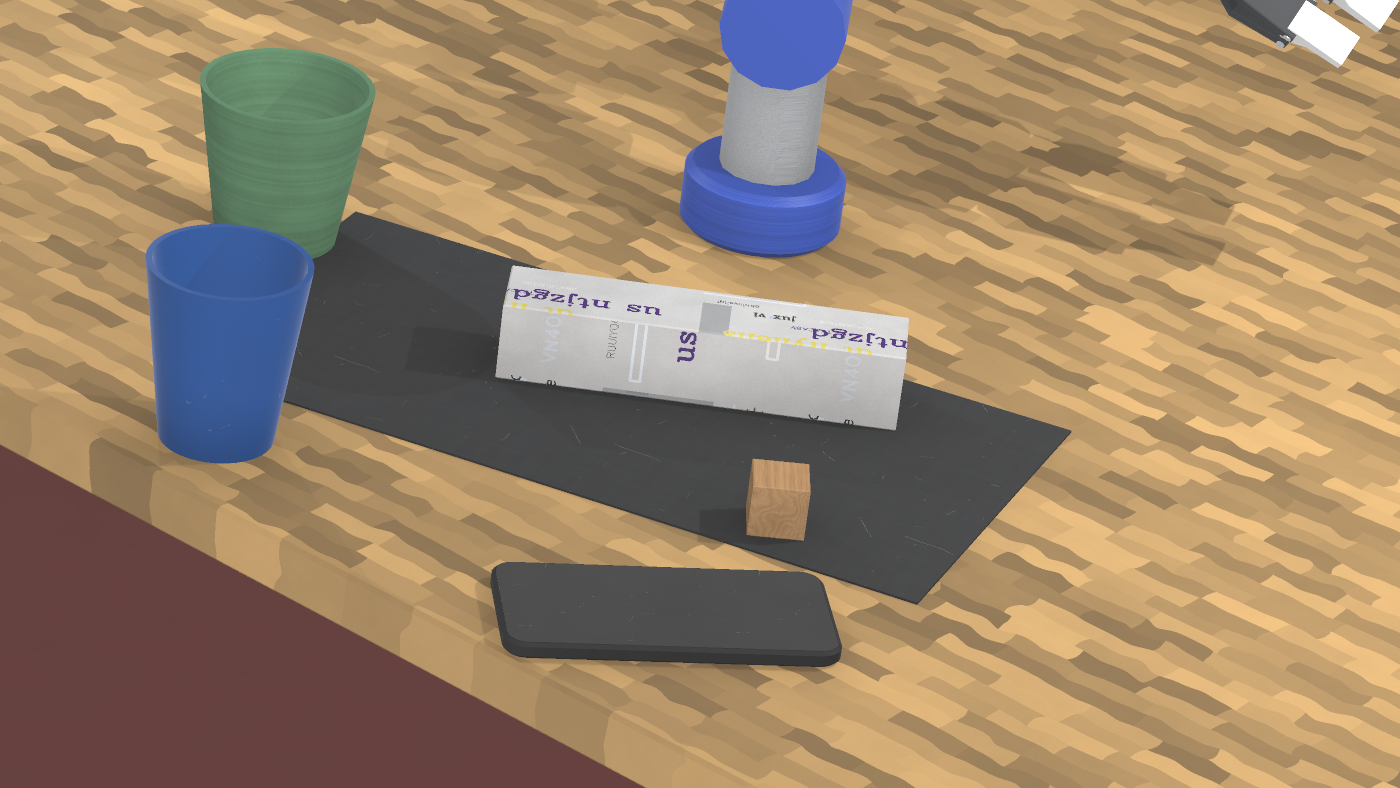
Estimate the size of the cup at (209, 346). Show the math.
Actual size ≈ 11.3 cm
Opposite edges: (184, 456), (238, 225)
Size in the image = √((238 - 184)² + (456 - 225)²) = 237 px
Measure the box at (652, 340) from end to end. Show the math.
Actual size ≈ 19.8 cm
Opposite edges: (501, 321), (903, 374)
Size in the image = √((903 - 501)² + (374 - 321)²) = 405 px
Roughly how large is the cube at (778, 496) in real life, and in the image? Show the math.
Actual size ≈ 3.5 cm
Opposite edges: (774, 537), (782, 462)
Size in the image = √((782 - 774)² + (537 - 462)²) = 75 px
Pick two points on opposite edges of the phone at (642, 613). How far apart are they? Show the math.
Actual size ≈ 15.5 cm
Opposite edges: (495, 608), (834, 620)
Size in the image = √((834 - 495)² + (620 - 608)²) = 339 px
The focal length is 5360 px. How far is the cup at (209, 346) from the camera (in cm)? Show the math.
Distance = focal length × actual size / size in the image = 5360 × 11.3 / 237 = 255.6 cm
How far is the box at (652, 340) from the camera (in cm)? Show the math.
Distance = focal length × actual size / size in the image = 5360 × 19.8 / 405 = 262.0 cm
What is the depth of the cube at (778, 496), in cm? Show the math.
Distance = focal length × actual size / size in the image = 5360 × 3.5 / 75 = 250.1 cm
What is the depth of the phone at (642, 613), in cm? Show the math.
Distance = focal length × actual size / size in the image = 5360 × 15.5 / 339 = 245.1 cm
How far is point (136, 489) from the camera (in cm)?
251.5
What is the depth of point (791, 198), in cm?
276.7
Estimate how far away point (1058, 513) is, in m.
2.571
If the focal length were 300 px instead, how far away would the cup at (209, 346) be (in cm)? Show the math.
Distance = focal length × actual size / size in the image = 300 × 11.3 / 237 = 14.3 cm
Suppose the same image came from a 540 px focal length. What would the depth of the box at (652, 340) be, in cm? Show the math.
Distance = focal length × actual size / size in the image = 540 × 19.8 / 405 = 26.4 cm
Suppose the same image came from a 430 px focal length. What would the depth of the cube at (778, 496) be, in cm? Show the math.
Distance = focal length × actual size / size in the image = 430 × 3.5 / 75 = 20.1 cm
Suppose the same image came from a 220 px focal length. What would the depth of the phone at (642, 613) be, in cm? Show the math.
Distance = focal length × actual size / size in the image = 220 × 15.5 / 339 = 10.1 cm
